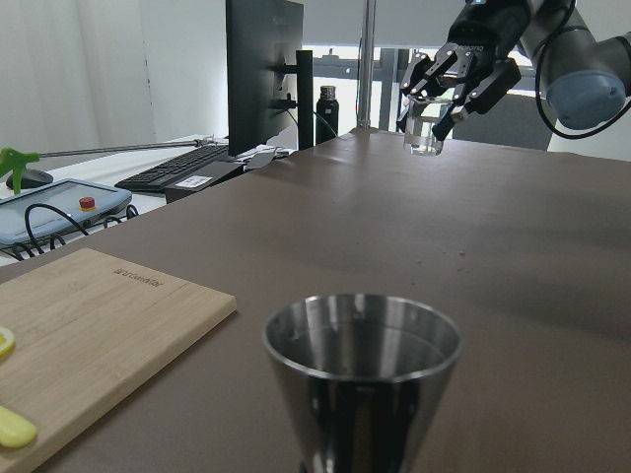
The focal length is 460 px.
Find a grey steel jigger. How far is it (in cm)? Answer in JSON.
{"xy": [365, 362], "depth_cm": 13.2}
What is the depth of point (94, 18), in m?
2.202
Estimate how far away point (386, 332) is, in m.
0.129
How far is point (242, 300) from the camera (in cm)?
51.3
